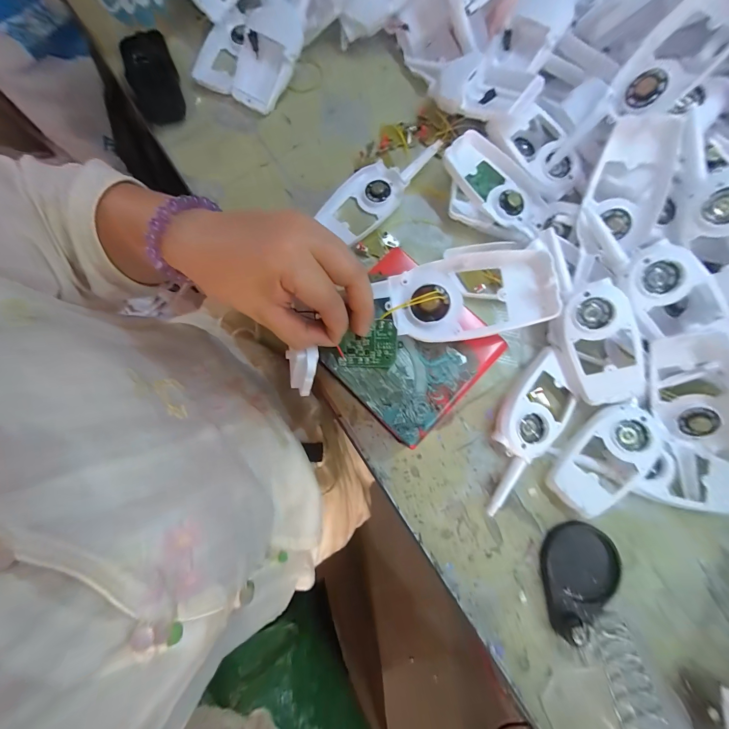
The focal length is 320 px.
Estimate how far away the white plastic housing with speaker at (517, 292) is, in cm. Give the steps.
Edges: (375, 299), (553, 264)
True span ≈ 12.8 cm
Span in pixels = √((553 - 375)² + (299 - 264)²) = 181 px
Distance from the camera = focal length × true span / span in pixels = 320 × 12.8 / 181 = 22.6 cm
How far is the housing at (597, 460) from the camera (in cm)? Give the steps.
Edges: (649, 414), (564, 504)
True span ≈ 11.4 cm
Span in pixels = √((649 - 564)² + (504 - 414)²) = 124 px
Distance from the camera = focal length × true span / span in pixels = 320 × 11.4 / 124 = 29.4 cm
